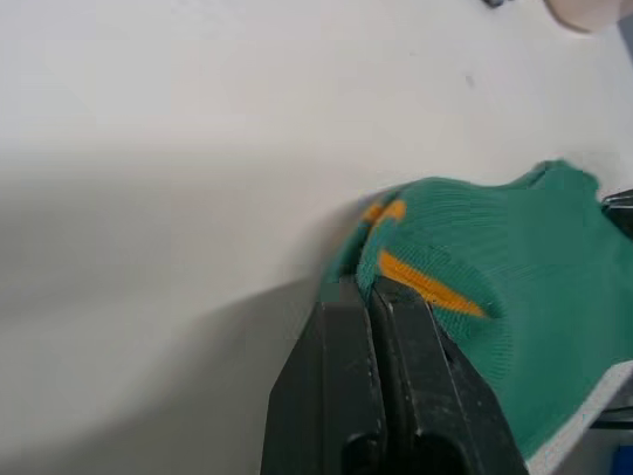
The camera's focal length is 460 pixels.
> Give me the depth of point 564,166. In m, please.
About 0.233 m
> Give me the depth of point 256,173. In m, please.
About 0.114 m
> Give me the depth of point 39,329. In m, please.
About 0.076 m
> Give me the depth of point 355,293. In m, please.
About 0.087 m
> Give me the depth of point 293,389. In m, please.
About 0.064 m
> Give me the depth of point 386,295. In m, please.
About 0.083 m
